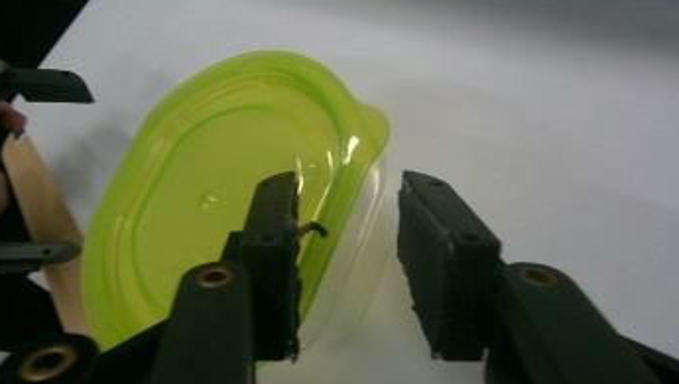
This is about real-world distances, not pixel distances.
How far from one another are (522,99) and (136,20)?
0.32 m

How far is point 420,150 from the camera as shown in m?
0.17

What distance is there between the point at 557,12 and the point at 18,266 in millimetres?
272

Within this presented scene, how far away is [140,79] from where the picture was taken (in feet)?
0.99

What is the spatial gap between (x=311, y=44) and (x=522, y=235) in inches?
5.80

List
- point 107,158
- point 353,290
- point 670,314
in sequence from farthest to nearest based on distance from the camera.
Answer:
point 107,158, point 353,290, point 670,314

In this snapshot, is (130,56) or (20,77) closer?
(20,77)

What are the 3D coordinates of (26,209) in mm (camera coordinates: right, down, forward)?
(-233, 13, 302)

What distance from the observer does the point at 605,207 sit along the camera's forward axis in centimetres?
13.3

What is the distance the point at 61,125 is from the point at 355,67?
269 mm

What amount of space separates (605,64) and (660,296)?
0.08 meters

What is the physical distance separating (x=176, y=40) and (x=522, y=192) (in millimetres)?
263

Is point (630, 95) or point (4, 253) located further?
point (4, 253)

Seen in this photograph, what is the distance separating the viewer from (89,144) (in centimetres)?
30.3

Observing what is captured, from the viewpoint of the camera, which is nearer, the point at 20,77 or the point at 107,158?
the point at 20,77

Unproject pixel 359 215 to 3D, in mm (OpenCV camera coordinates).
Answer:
(8, 9, 173)

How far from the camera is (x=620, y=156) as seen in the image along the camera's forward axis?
13.6 cm

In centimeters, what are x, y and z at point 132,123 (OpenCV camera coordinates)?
(-14.2, -4.8, 28.5)

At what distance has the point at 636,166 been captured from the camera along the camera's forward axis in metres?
0.13

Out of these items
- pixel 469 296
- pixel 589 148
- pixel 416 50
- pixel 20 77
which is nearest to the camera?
pixel 469 296

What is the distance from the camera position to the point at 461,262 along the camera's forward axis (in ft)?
0.24

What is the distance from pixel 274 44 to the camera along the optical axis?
0.800ft

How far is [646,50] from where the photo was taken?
144 mm
